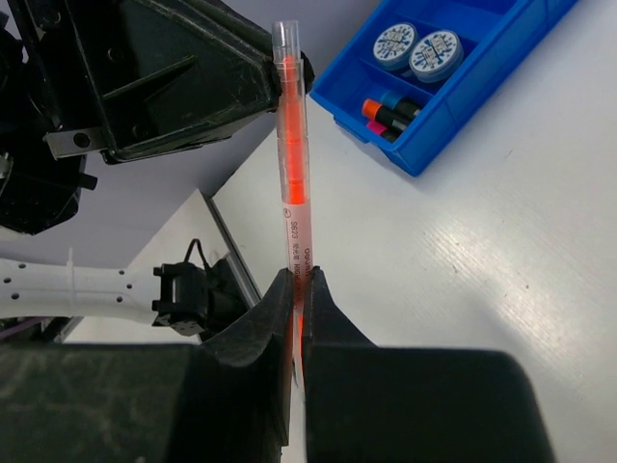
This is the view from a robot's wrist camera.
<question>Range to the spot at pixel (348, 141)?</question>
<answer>I'd say 23.6 inches.</answer>
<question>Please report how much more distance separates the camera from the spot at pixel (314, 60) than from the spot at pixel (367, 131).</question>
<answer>9.4 inches.</answer>
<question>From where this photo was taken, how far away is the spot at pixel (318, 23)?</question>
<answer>Estimated at 26.5 inches.</answer>
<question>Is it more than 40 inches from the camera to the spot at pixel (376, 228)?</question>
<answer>no</answer>
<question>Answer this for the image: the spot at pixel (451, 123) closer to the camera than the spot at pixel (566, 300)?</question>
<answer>no</answer>
